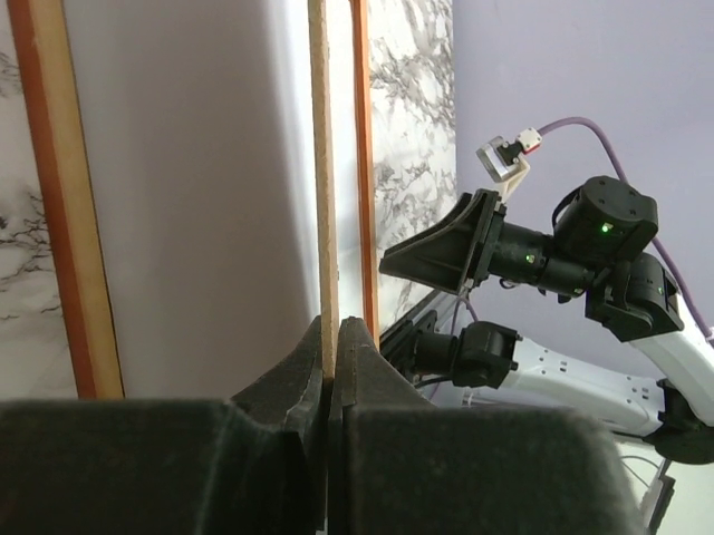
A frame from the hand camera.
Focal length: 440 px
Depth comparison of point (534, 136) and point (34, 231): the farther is point (534, 136).
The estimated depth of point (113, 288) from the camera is 24.5cm.
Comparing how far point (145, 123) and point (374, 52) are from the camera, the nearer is point (145, 123).
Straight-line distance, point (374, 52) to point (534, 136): 21.9cm.
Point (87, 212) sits 23.4cm from the camera.
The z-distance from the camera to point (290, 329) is 22.0cm.
